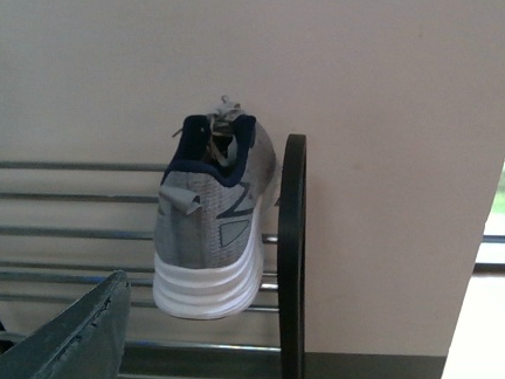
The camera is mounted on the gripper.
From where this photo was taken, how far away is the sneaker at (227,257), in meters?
approx. 0.341 m
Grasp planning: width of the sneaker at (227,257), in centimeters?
approx. 7.9 cm
